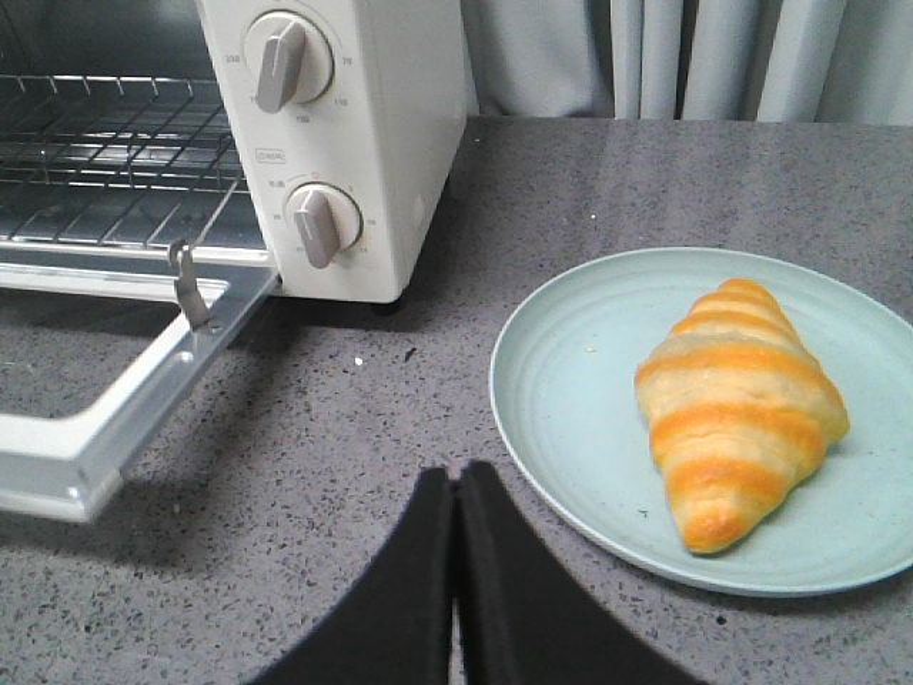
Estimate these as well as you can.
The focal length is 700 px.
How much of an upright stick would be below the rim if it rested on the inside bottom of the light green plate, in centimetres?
2.2cm.

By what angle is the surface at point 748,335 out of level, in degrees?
16°.

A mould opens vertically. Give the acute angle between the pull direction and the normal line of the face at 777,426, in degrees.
34°.

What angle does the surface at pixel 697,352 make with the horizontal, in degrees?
25°.

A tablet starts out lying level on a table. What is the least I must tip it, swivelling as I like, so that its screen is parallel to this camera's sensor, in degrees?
48°.

